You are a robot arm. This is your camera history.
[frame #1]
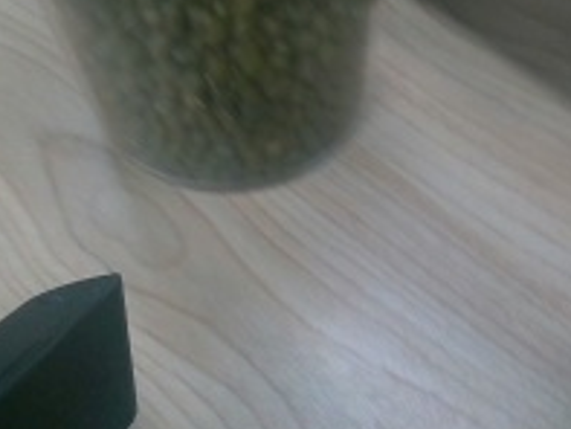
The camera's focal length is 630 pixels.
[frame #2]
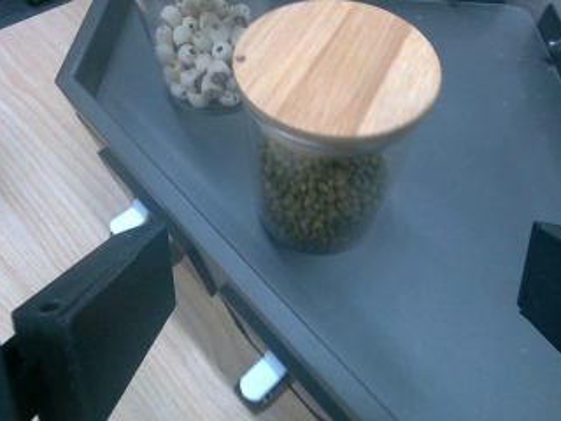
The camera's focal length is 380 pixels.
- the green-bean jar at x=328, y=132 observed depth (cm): 11
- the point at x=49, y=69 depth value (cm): 42
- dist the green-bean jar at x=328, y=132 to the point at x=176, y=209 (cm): 8
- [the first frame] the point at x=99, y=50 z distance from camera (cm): 11
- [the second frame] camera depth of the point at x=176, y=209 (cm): 16
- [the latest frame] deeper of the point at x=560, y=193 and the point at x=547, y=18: point at x=547, y=18
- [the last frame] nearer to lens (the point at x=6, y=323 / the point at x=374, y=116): point at x=374, y=116
